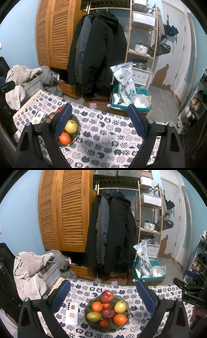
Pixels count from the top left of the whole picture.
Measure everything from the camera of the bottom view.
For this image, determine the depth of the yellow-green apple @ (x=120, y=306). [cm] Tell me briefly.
Roughly 33.8 cm.
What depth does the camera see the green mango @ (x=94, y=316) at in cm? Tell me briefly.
30.9 cm or so.
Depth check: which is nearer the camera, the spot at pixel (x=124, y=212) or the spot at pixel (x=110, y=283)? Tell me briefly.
Going with the spot at pixel (x=124, y=212).
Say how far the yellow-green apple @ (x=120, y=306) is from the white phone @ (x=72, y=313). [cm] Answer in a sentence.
My estimate is 27.5 cm.
